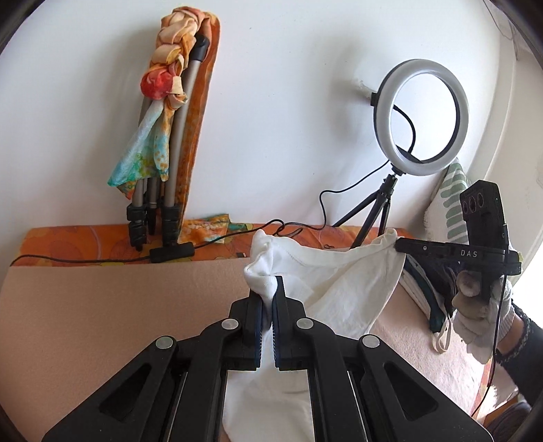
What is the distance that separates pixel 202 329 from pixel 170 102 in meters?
0.256

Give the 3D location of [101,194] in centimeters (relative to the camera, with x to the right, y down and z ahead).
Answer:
(-27.5, -4.6, 26.2)

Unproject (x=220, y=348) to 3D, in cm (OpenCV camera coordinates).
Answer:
(-1.8, 4.5, 6.5)

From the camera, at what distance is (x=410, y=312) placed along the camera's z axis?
0.349 meters

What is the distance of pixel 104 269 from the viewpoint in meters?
0.225

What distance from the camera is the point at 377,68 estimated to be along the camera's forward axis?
0.306 meters

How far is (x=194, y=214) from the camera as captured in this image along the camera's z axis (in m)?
0.364

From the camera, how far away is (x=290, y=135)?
0.346 metres

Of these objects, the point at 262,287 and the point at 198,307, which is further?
the point at 198,307

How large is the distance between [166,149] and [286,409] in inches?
11.68

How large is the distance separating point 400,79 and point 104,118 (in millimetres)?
460

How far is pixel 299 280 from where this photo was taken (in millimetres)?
147

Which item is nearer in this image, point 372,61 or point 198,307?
point 198,307

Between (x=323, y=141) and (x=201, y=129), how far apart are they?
0.738 ft

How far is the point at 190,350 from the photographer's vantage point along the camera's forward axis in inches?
2.55

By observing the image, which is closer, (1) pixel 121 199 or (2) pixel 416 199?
(1) pixel 121 199

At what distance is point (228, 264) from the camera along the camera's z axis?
1.042 ft
